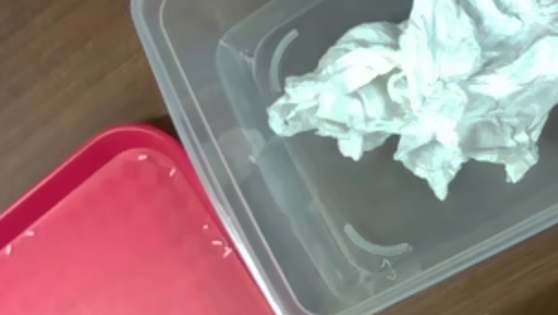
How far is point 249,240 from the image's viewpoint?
26.4 centimetres

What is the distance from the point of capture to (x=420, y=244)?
1.088 feet

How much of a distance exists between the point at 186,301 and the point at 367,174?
13.9 cm

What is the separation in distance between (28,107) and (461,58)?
295 mm

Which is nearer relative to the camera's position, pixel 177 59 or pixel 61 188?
pixel 177 59

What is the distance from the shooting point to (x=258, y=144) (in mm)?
347

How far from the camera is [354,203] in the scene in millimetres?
347

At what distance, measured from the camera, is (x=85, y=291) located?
40.8cm

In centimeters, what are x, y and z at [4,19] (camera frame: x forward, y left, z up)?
(44.9, 18.3, 9.3)

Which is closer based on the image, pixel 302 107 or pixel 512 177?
pixel 512 177

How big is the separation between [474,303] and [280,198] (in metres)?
0.125

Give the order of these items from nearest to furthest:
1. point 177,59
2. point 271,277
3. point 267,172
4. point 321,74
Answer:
point 271,277 → point 177,59 → point 321,74 → point 267,172

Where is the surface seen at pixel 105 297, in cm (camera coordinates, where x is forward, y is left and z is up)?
(40.3, 10.9, -9.1)

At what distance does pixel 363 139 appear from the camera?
0.322 m

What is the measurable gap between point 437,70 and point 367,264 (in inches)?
4.68

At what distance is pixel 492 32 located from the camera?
29.7 centimetres

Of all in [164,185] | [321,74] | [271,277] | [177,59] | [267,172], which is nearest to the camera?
[271,277]

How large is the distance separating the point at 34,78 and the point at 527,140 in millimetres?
327

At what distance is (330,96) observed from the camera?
1.037ft

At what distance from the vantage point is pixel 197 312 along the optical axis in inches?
14.93

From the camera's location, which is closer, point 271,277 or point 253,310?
point 271,277

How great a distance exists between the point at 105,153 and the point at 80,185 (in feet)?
0.095

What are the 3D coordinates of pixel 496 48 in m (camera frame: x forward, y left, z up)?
(0.296, -0.112, 0.056)
